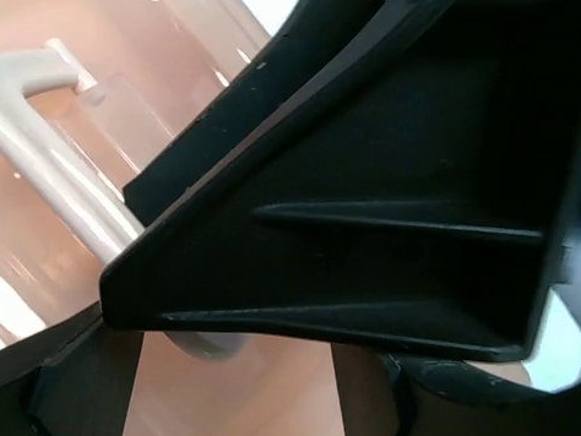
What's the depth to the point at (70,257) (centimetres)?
21.5 cm
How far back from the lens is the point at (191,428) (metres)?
0.222 m
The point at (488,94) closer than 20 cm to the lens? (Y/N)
Y
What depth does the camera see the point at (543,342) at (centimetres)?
63.6 cm
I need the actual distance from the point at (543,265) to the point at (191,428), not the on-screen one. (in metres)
0.189 m
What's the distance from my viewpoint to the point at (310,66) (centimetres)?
13.6 cm
